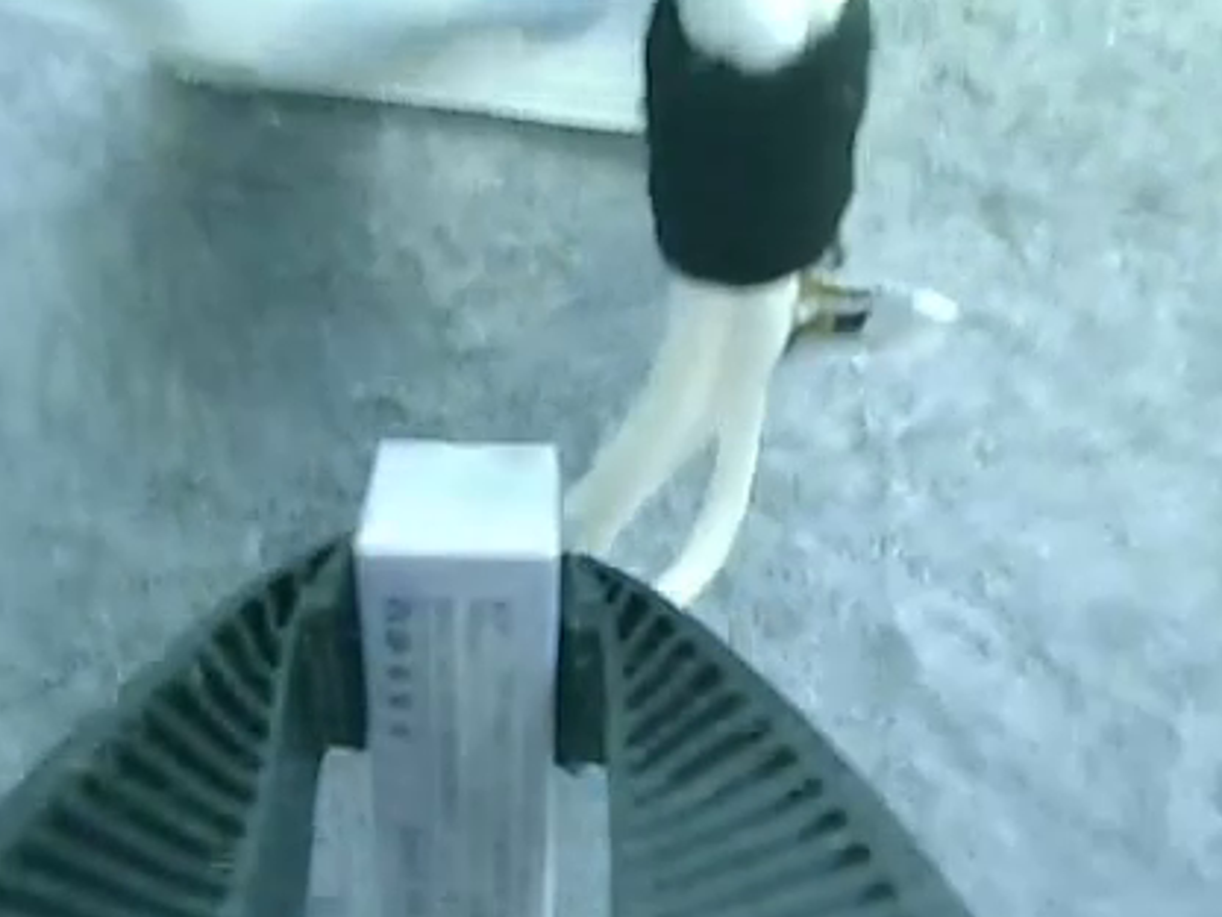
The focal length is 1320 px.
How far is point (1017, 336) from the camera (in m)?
0.247
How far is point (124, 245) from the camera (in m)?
0.270
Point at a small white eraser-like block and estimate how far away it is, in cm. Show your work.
Location: (456, 539)
Opposite edges: (368, 739), (553, 739)
Span in the image = 553 - 368 = 185 px
True span: about 1.7 cm
Distance = focal length * true span / span in the image = 1320 * 1.7 / 185 = 12.1 cm
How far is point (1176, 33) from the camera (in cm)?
26.8
